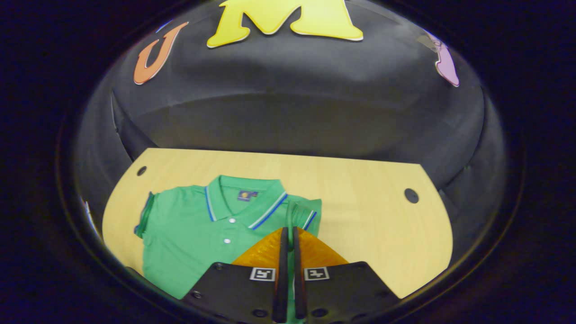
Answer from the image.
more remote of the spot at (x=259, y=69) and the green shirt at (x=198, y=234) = the spot at (x=259, y=69)
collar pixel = (x=243, y=202)
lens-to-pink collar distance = not found
